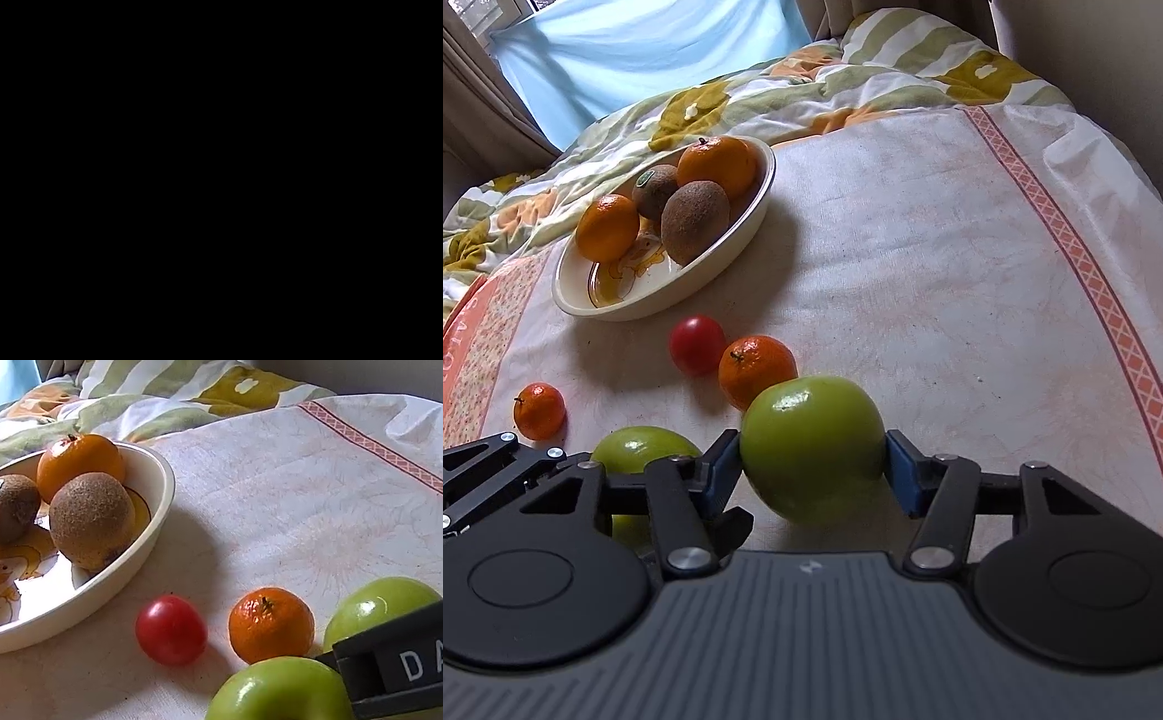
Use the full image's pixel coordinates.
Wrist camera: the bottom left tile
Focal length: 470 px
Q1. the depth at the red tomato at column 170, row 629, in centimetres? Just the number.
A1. 20.1

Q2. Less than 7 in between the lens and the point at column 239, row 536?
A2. No.

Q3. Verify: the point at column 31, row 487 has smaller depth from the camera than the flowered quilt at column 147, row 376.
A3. Yes.

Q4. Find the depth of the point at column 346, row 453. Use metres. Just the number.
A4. 0.356

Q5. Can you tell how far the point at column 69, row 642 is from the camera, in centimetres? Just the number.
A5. 23.1

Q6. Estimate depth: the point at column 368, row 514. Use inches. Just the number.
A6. 11.3

